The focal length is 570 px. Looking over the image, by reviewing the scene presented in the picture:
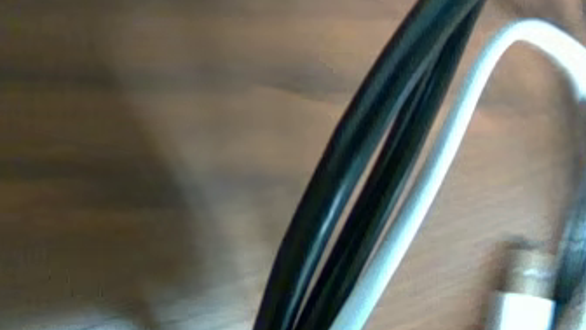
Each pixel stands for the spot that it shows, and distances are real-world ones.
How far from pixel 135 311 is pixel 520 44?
0.114 m

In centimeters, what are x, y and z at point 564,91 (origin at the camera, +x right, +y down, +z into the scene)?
(7.3, -1.9, 16.2)

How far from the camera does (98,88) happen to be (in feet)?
0.326

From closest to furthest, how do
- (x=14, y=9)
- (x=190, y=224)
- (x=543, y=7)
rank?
(x=14, y=9) < (x=190, y=224) < (x=543, y=7)

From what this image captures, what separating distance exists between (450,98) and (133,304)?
8.9 cm

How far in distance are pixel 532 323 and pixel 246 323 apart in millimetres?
93

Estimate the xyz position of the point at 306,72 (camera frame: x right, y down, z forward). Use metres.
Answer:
(0.002, -0.019, 0.120)

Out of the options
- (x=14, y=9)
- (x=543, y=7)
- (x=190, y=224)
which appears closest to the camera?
(x=14, y=9)

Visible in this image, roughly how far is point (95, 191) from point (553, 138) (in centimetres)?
12.5

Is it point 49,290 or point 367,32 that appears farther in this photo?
point 367,32

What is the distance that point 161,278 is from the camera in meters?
0.110

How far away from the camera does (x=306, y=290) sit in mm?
91

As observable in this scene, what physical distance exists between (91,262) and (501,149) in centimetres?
10.7

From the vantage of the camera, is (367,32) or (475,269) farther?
(475,269)

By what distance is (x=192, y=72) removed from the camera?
10.8cm

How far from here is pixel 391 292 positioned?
0.465 feet

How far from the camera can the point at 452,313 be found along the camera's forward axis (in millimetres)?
155

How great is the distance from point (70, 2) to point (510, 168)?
0.116 meters

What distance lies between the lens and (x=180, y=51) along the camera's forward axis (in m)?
0.106

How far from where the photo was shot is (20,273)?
3.79 inches

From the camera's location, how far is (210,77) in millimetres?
110

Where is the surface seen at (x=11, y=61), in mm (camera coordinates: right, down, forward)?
(-47, -17, 92)

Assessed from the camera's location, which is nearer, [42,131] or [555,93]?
[42,131]
